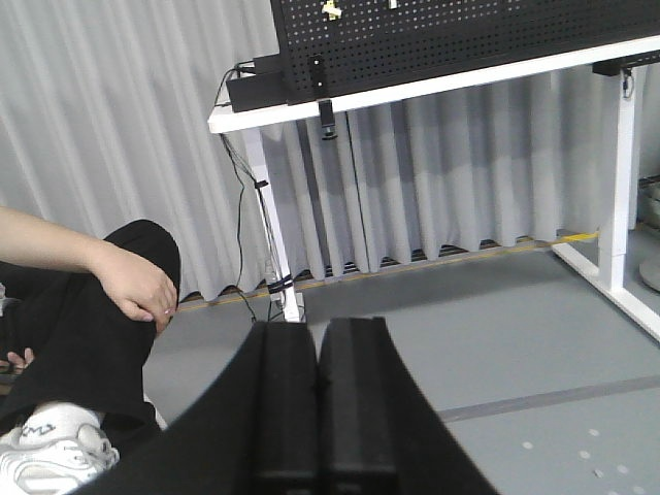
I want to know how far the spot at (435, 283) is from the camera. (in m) Roughly 1.91 meters.
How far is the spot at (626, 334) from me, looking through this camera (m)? I'd say 1.48 meters.
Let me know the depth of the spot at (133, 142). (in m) Estimated at 1.81 meters.
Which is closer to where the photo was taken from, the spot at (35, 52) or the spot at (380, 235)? The spot at (35, 52).
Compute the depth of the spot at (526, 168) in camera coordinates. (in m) Estimated at 1.96 meters.
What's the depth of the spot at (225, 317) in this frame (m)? Its depth is about 1.93 meters.
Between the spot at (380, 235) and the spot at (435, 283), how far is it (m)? It comes to 0.28 meters.
